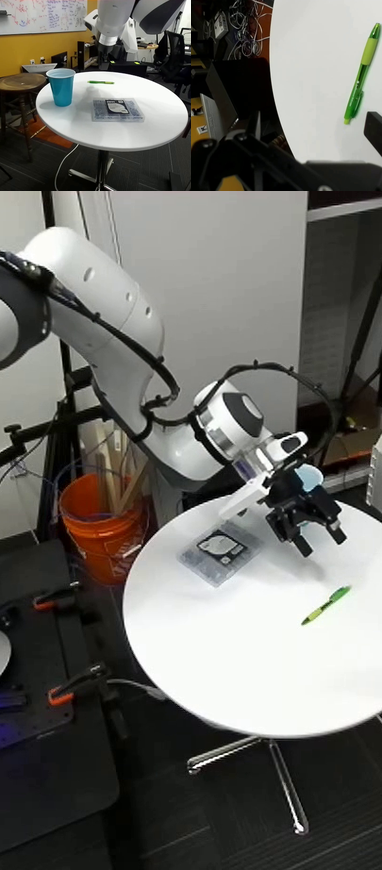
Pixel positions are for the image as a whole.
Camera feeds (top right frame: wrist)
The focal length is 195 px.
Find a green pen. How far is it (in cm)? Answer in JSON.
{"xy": [361, 77], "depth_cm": 24.6}
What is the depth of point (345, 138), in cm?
28.3
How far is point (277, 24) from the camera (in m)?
0.352
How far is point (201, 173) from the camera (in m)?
0.086
